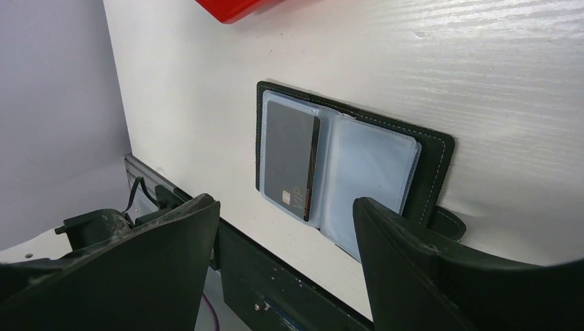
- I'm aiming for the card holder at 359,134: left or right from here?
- Right, as far as I can tell.
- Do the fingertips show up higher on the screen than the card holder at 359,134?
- No.
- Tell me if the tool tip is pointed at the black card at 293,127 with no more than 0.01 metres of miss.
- no
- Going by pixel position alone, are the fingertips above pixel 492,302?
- Yes.
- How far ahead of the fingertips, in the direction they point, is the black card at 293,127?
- That'd be 7.9 centimetres.
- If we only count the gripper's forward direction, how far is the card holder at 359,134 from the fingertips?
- Approx. 4.9 centimetres.
